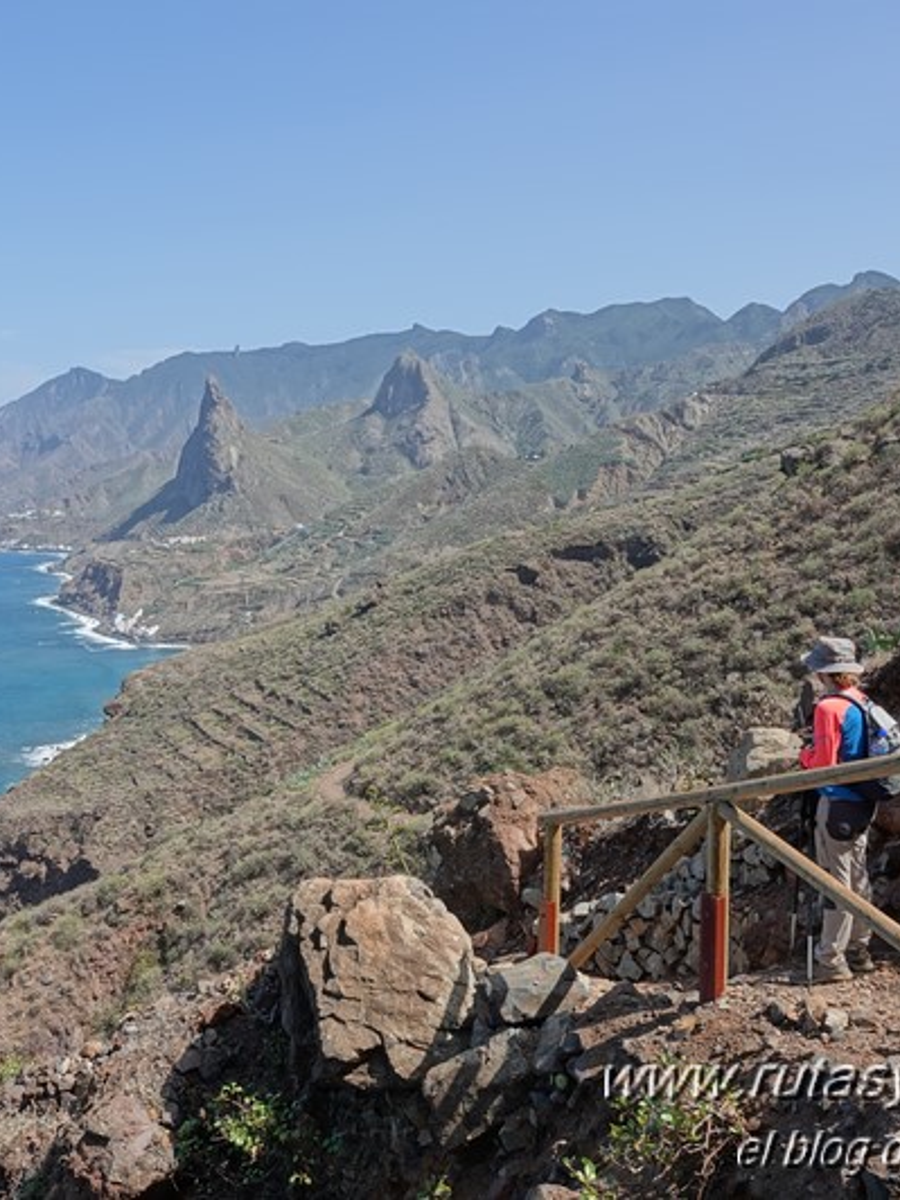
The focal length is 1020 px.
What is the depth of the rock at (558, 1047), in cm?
481.6
